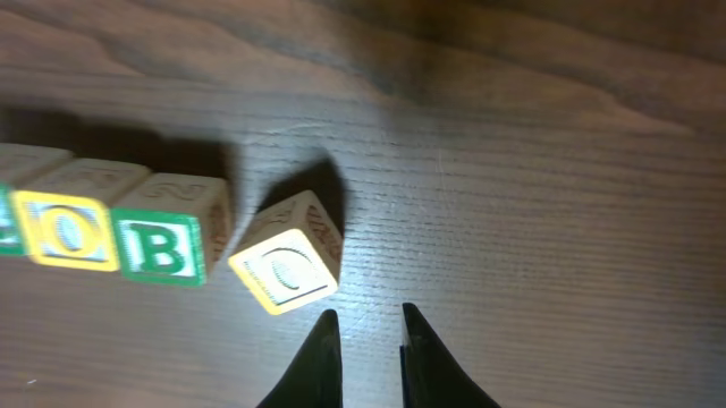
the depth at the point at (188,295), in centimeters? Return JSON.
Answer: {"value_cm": 17.4}
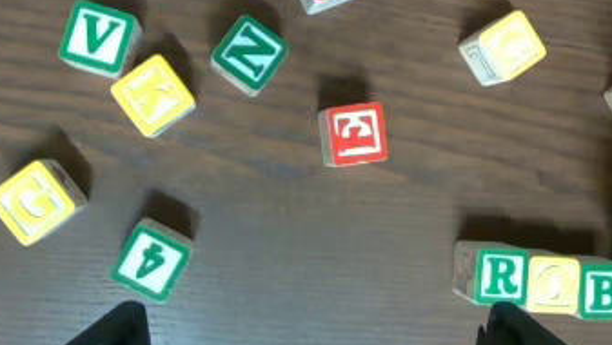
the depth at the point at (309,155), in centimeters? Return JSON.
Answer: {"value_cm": 33.2}
